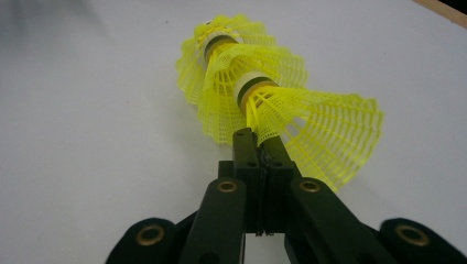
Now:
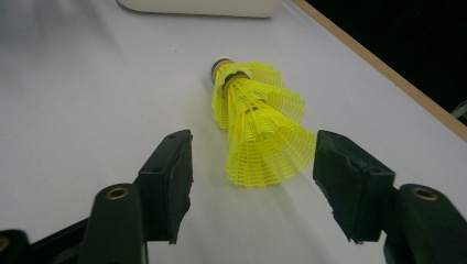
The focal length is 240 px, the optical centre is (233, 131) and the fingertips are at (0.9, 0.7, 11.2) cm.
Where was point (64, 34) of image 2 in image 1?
[45, 21]
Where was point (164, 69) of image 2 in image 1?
[154, 44]
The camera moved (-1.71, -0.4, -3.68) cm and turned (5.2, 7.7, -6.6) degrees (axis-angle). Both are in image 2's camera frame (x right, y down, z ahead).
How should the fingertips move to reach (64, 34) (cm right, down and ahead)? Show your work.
In image 1: (45, 21)
Lens distortion: small
Without the rotation = (45, 21) rotated by (-5.2, -7.7, 6.6) degrees = (11, 11)
Shift in x = 11 − 64 = -53 px
Pixels from centre = 11 − 233 = -222 px
Depth = (focal length × move right − pixels from centre × move ahead) / shift = (240 × (-1.71) − (-222) × (-3.68)) / (-53) = (-410.4 − 816.96) / (-53) = -1227.36 / (-53) = 23.2 cm
Right of the camera ≈ -16.5 cm
Down from the camera ≈ -9.5 cm
Offset = (right, down, depth) − fingertips = (-16.5, -9.5, 23.2) − (0.9, 0.7, 11.2) = (-17.4, -10.2, 12.0) cm
If I closed now, would that point be between the fingertips? no
